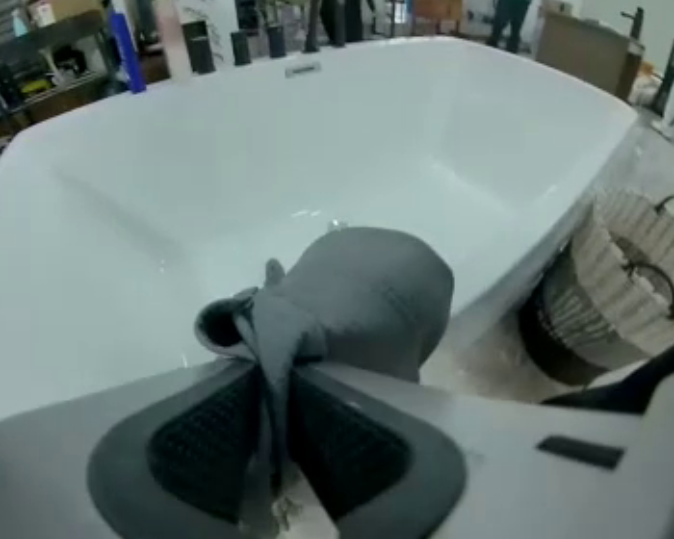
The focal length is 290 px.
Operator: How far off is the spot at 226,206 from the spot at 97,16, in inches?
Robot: around 84.1 in
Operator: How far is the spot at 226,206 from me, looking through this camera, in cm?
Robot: around 77.1 cm
